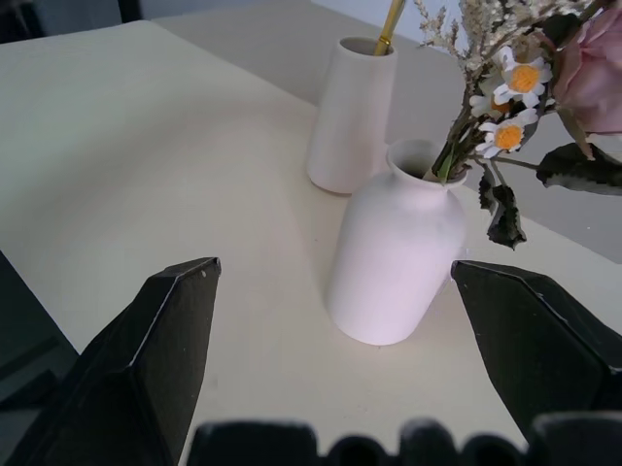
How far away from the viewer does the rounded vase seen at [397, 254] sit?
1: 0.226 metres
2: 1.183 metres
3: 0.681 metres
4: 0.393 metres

1

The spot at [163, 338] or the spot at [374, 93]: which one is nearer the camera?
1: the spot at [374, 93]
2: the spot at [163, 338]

2

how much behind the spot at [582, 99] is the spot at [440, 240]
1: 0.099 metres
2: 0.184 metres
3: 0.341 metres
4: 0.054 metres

1

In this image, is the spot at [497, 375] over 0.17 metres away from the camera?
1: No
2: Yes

1

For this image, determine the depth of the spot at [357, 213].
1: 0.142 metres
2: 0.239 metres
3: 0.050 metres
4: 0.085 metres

2

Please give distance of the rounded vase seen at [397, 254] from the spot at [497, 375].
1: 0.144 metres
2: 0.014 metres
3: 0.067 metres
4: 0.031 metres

1

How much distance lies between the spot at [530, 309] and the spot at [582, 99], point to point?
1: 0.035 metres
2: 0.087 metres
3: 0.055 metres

2

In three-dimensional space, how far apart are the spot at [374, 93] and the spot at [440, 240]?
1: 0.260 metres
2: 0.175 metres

2

